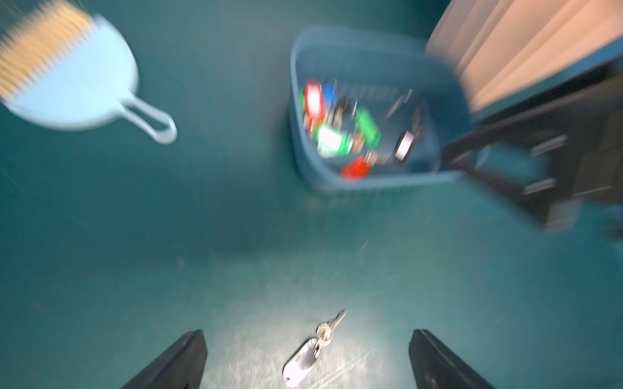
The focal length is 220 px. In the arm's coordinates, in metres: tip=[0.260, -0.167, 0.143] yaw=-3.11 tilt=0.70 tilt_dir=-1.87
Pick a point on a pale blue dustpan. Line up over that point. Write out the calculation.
Pale blue dustpan: at (83, 92)
Where the gripper would land: (272, 283)
Error right in the picture: about -0.190 m
Error up in the picture: about 0.177 m
Picture right, in the arm's axes = (cos(yaw), sin(yaw)) = (cos(-3.11), sin(-3.11)) = (-1.000, -0.032)
Picture up, in the arm's axes = (-sin(yaw), cos(yaw)) = (0.032, -1.000)
Move = error right * picture right + error up * picture up = -0.190 * (-1.000, -0.032) + 0.177 * (0.032, -1.000) = (0.196, -0.171) m
Goal = tip + move = (0.260, -0.167) + (0.196, -0.171) = (0.456, -0.338) m
Distance to move = sqrt(0.196^2 + (-0.171)^2) = 0.260 m
Lined up before the move (within 0.02 m)? 0.260 >= 0.02, so no
